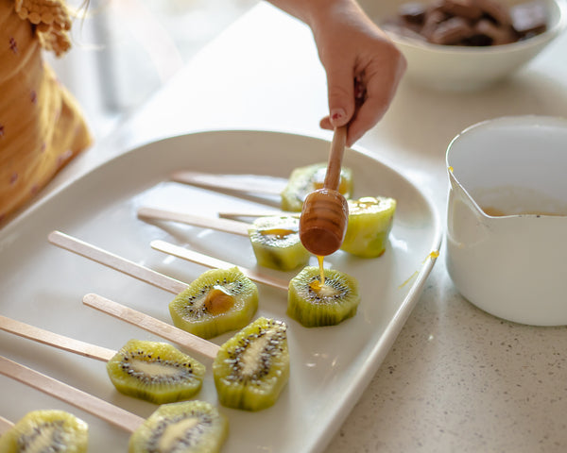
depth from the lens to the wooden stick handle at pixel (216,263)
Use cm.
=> 57.9 cm.
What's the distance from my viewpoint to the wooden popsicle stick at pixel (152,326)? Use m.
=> 0.529 m.
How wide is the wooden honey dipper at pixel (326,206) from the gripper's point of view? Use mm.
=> 24 mm.
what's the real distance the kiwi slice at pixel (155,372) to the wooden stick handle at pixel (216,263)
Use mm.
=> 98 mm.
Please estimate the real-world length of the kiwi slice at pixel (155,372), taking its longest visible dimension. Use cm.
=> 5.1 cm.
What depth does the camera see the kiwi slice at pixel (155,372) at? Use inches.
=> 19.7 in.
